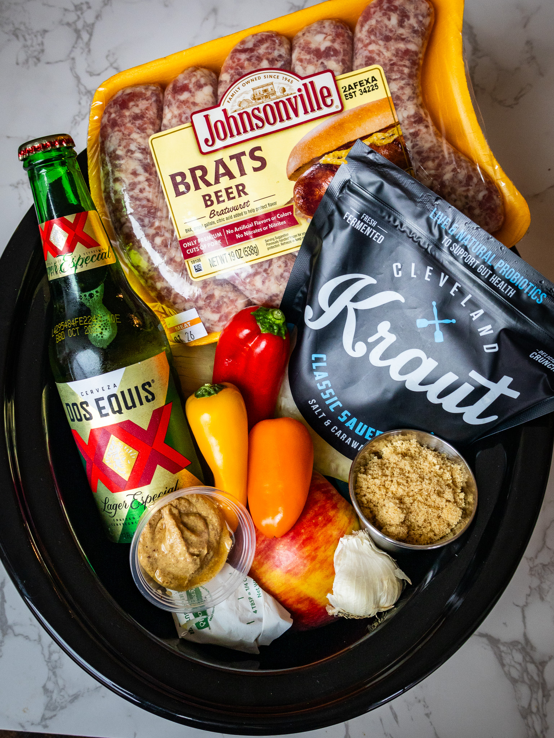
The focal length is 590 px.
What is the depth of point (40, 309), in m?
0.302
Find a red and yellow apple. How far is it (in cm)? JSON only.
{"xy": [306, 556], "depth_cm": 29.3}
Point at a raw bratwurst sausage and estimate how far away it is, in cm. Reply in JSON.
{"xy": [212, 288], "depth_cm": 30.6}
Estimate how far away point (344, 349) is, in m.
0.293
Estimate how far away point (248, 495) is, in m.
0.308
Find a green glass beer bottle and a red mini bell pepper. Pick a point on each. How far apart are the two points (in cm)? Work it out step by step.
Green glass beer bottle: at (107, 350), depth: about 28.0 cm
Red mini bell pepper: at (254, 358), depth: about 30.1 cm
Difference across the image: about 7.0 cm
Depth difference = 30.1 - 28.0 = 2.1 cm
Total distance = sqrt(difference across the image^2 + depth difference^2) = sqrt(7.0^2 + 2.1^2) = 7.3 cm
